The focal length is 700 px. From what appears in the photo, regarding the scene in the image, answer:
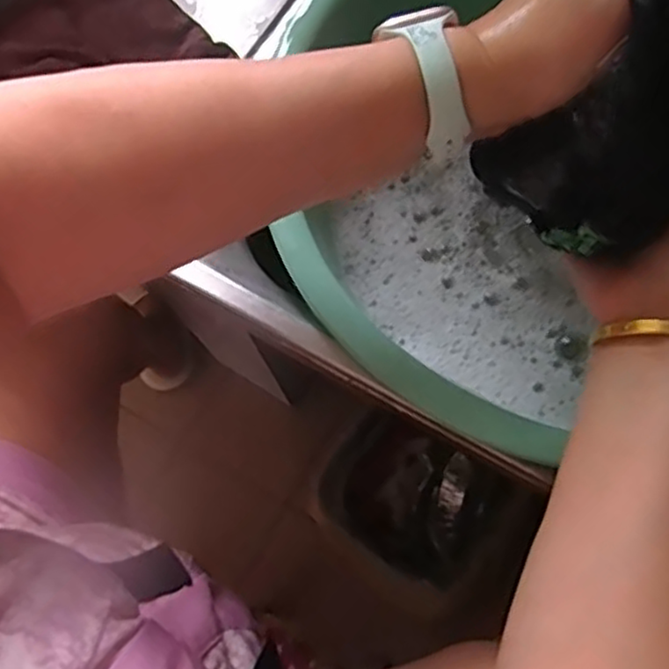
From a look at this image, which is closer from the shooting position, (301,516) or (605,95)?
(605,95)

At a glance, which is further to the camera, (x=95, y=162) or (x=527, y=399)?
(x=527, y=399)

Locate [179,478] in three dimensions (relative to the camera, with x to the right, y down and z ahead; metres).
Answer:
(-0.258, 0.240, 1.187)

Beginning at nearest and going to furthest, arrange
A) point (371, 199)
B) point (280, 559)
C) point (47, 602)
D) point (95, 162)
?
point (95, 162) → point (47, 602) → point (371, 199) → point (280, 559)

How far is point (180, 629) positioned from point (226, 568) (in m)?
0.729

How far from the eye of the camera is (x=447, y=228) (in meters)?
0.501

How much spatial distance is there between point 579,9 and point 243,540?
0.994 meters

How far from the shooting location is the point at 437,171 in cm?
51.2

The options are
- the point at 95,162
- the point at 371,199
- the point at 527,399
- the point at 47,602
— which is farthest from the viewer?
the point at 371,199

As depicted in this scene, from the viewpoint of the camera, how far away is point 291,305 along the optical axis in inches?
16.10

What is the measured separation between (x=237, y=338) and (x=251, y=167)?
0.851 m

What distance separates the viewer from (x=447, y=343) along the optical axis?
476 mm

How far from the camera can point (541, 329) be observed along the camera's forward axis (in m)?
0.476

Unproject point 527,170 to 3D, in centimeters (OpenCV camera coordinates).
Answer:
(9.0, -7.6, 31.7)

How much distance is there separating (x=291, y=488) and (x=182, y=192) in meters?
0.890

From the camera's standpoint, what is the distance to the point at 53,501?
1.972 ft

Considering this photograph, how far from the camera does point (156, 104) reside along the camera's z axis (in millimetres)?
263

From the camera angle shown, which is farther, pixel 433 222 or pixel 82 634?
pixel 433 222

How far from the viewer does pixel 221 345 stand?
112.5 centimetres

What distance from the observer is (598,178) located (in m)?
0.292

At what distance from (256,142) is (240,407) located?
94.7 cm

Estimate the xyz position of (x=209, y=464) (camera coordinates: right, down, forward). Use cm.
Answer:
(-20.7, 21.6, 118.0)
